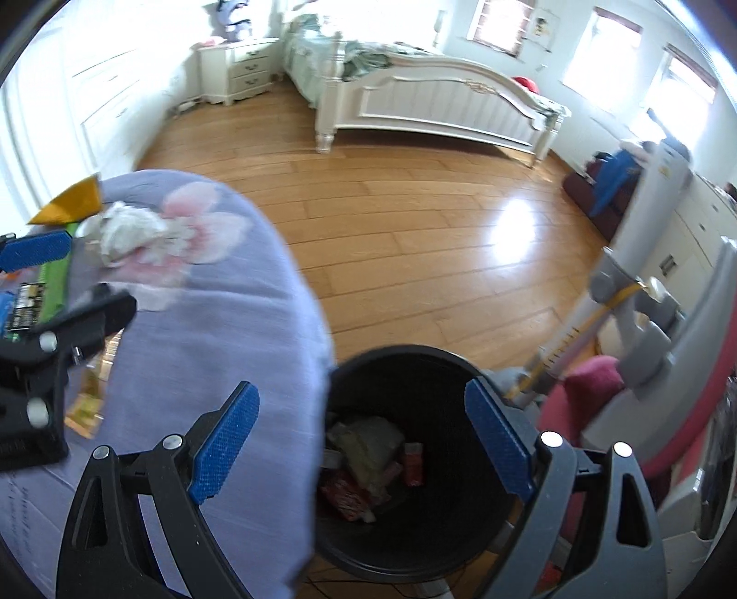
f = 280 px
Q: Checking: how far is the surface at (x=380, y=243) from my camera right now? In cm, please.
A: Around 102.5 centimeters
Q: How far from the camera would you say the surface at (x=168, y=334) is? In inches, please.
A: Around 6.8 inches
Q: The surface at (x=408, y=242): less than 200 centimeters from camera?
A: Yep
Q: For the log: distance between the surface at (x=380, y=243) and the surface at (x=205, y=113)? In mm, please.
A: Around 1981 millimeters
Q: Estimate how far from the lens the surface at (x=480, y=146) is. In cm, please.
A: Around 187.2 centimeters
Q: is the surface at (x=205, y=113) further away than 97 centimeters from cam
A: Yep
